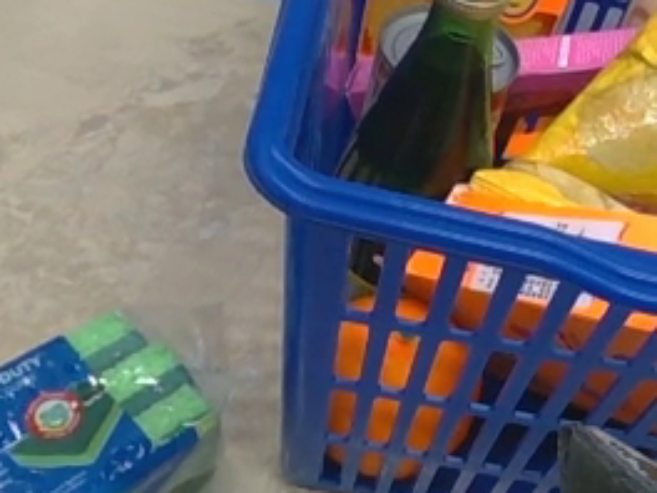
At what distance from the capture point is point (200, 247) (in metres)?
0.49

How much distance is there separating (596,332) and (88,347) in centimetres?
18.2

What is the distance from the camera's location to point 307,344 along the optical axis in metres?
0.31

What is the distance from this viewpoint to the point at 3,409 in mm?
331

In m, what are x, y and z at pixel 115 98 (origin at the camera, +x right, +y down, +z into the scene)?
(-0.121, -0.083, 0.554)

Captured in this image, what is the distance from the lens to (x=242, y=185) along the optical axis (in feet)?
1.71

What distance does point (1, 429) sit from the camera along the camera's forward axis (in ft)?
1.07

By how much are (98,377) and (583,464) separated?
0.24 meters

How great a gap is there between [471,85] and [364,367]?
0.12 metres

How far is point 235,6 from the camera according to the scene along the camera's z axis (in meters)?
0.63

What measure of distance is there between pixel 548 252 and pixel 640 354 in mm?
72

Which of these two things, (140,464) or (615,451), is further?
(140,464)

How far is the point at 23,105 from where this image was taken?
0.54 m

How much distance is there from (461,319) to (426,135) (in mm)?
104

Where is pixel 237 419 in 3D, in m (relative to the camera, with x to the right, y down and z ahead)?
(-0.040, 0.077, 0.426)

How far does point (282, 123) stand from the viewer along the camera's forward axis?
24.7 cm

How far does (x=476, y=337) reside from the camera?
0.29m

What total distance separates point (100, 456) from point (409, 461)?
0.12 m

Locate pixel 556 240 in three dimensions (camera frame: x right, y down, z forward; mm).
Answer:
(55, -1, 236)
